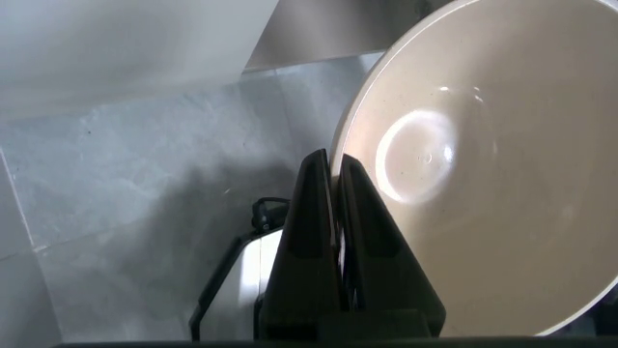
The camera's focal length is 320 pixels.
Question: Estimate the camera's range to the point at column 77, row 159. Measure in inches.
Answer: 24.2 inches.

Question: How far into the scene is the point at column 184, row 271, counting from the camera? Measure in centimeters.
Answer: 68.4 centimeters.

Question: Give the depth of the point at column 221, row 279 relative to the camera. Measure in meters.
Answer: 0.495 meters.

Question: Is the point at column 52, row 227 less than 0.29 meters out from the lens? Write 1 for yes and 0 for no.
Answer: 0

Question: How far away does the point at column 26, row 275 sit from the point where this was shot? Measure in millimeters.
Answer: 548 millimeters.

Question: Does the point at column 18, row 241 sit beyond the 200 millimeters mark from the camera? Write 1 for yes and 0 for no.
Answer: 1

